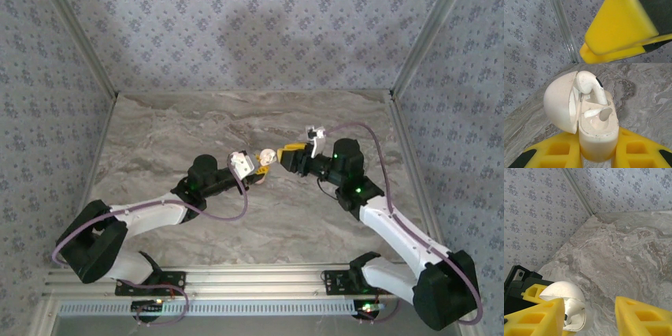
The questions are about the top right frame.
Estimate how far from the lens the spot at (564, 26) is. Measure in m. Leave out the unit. 0.743
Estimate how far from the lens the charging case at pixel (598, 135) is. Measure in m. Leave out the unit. 0.060
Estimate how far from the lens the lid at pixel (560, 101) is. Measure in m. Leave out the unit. 0.067
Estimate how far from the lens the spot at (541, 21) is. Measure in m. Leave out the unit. 0.652
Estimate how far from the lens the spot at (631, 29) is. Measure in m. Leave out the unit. 0.068
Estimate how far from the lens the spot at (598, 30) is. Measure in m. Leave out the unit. 0.077
